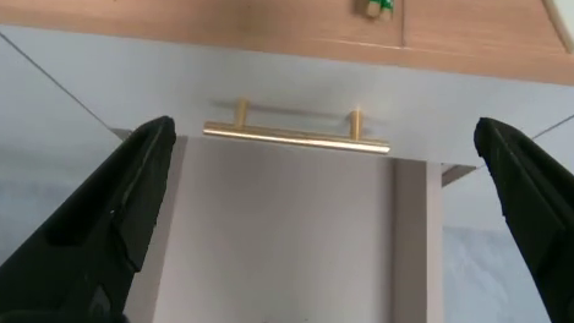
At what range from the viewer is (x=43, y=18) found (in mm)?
218

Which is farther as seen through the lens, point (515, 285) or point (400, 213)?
point (515, 285)

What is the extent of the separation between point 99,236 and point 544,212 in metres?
0.10

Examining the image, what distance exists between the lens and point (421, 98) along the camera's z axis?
0.999 feet

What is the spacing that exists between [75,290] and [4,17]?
0.22 meters

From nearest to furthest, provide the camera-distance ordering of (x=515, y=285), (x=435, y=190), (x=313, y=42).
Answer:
(x=313, y=42) < (x=435, y=190) < (x=515, y=285)

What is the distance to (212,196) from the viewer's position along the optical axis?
0.60 m

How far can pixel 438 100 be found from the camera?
30.8 cm

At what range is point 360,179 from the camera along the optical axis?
610 mm

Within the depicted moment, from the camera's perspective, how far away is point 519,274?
37.12 inches

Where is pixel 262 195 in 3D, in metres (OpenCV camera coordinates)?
(-0.036, 0.049, 0.601)

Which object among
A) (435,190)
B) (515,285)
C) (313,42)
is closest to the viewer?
(313,42)

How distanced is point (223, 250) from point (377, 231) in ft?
0.73

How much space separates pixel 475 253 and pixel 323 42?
898 millimetres

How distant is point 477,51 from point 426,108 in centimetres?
10.1

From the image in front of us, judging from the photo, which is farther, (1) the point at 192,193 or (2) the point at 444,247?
(2) the point at 444,247

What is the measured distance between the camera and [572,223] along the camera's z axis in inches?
3.20

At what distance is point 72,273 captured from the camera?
72 millimetres

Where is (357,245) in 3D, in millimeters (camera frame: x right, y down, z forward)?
(103, 120, 584)

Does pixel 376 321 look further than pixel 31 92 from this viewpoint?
Yes

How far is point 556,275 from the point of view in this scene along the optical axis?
88mm

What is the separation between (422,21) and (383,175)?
398mm

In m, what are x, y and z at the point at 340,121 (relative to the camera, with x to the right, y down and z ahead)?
(0.049, -0.037, 0.363)
